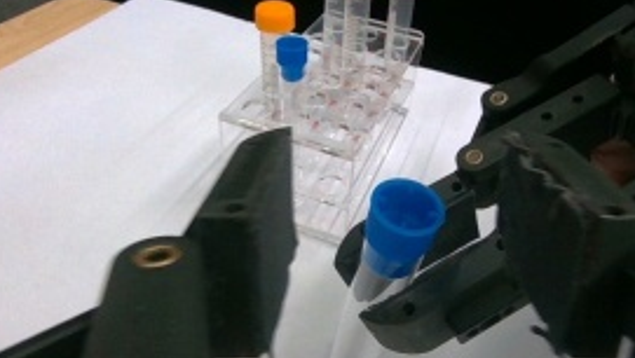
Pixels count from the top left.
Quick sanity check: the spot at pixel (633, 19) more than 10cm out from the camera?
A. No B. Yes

B

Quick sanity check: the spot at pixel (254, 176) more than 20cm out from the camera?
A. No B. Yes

A

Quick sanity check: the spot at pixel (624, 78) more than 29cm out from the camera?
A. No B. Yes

A

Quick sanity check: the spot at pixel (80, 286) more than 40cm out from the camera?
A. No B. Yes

A

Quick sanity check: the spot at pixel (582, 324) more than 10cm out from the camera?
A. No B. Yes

A

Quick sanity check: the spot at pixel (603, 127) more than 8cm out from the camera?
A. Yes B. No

A

